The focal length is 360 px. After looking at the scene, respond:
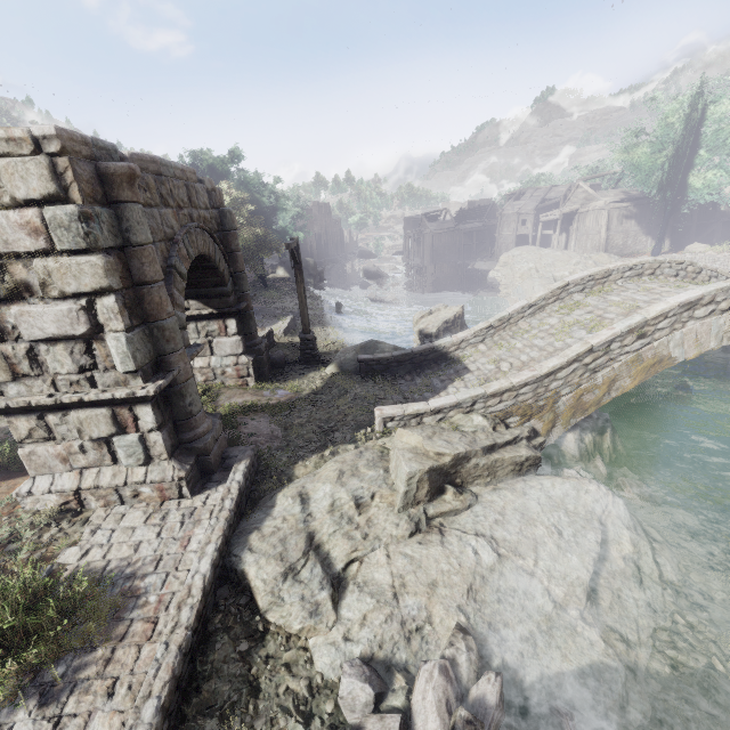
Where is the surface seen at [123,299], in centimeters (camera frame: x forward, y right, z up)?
(582, -385, 105)

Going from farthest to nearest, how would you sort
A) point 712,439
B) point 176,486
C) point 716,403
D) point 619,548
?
point 716,403, point 712,439, point 619,548, point 176,486

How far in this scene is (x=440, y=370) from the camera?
12164mm

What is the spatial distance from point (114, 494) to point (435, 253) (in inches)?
2667

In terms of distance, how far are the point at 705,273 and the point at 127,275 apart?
1747 cm

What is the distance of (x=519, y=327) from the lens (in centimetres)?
1256

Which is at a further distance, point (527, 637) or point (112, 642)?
point (527, 637)

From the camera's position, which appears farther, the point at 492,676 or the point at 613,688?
the point at 613,688

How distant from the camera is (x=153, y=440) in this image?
6.62 m

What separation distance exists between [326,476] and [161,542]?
3132mm

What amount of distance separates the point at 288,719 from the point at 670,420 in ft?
46.4

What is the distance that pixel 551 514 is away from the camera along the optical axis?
7.37 m

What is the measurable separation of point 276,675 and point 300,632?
1.86 feet

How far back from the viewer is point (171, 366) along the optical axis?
679cm

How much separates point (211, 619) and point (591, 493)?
759cm

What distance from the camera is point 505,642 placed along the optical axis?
17.9 feet

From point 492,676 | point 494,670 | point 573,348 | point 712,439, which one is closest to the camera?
point 492,676

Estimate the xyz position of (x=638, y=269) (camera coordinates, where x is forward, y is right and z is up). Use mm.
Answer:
(12531, 9379, 3270)

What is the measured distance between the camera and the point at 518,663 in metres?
5.29

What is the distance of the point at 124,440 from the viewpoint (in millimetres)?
6500

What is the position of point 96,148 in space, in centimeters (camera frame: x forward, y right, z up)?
(546, -402, 323)

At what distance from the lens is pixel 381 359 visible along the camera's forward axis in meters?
12.6

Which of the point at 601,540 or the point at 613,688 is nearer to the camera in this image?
the point at 613,688
